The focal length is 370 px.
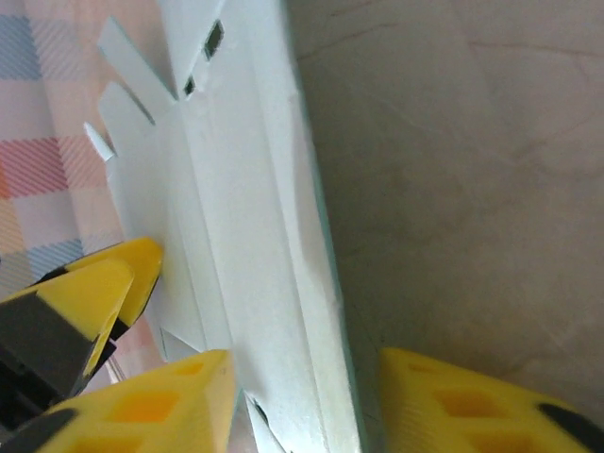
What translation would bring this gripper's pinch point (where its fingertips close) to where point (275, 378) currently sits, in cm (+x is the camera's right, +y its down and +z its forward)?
(-1.1, 2.9, 6.3)

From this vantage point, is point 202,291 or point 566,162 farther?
point 202,291

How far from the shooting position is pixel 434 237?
0.279 feet

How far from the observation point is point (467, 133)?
0.07 m

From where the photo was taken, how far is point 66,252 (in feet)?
2.11

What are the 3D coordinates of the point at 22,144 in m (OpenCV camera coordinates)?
(-0.431, -0.130, 0.575)

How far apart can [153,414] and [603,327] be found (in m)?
0.08

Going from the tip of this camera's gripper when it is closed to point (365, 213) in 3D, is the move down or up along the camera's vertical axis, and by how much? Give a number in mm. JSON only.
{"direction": "up", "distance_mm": 39}

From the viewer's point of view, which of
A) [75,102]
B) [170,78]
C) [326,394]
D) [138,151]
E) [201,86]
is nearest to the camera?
[326,394]

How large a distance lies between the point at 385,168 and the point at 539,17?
0.04 metres

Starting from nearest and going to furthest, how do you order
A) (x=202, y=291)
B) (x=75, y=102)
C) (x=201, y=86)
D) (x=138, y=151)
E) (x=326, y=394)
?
(x=326, y=394)
(x=201, y=86)
(x=202, y=291)
(x=138, y=151)
(x=75, y=102)

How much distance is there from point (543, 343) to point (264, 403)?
0.433ft

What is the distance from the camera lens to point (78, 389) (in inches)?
7.36

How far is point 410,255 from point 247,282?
0.08 metres

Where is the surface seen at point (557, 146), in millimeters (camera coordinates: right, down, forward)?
(44, -14, 62)

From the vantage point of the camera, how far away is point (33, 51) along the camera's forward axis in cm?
55.9

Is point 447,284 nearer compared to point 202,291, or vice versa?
point 447,284

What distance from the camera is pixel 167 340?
0.29m

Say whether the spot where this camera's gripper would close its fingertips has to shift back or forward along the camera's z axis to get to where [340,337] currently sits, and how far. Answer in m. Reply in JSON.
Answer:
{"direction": "forward", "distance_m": 0.023}

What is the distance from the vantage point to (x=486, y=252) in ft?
0.25

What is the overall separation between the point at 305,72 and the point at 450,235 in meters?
0.06

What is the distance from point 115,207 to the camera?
33.4 centimetres

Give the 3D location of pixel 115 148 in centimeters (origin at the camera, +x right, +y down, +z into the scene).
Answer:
(-14.0, -6.1, 28.5)

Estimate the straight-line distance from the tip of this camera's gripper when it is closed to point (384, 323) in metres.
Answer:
0.03

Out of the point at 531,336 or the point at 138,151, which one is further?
the point at 138,151

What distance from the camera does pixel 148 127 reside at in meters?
0.21

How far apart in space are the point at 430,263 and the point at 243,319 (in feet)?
0.34
